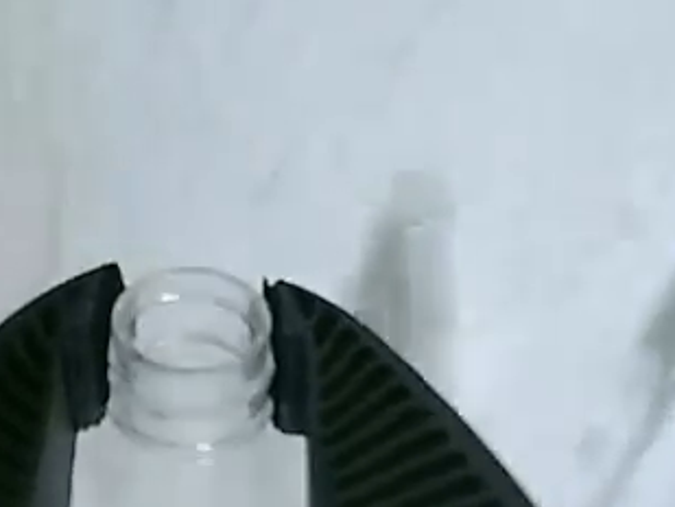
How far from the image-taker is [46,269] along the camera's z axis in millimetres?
208

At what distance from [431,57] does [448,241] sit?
4.0 centimetres

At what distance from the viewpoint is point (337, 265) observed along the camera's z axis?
218 millimetres

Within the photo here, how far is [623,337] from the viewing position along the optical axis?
232 millimetres

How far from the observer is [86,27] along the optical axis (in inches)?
7.69

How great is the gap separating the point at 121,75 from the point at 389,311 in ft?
0.26

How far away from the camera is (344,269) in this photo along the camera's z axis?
218 mm

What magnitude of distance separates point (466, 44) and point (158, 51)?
0.07 meters

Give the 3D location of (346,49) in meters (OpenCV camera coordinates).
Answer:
(0.002, -0.043, 0.205)

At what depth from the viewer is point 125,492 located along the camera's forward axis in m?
0.24

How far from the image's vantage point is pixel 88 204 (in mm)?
205

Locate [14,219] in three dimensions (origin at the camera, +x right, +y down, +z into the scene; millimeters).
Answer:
(-69, -7, 204)

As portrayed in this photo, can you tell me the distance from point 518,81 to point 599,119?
0.78 inches

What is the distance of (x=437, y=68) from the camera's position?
0.21 m

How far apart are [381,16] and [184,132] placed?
48 mm

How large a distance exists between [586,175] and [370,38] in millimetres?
57

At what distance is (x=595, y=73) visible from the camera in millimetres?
215

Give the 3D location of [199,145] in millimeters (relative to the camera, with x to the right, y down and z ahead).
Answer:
(-29, -23, 206)
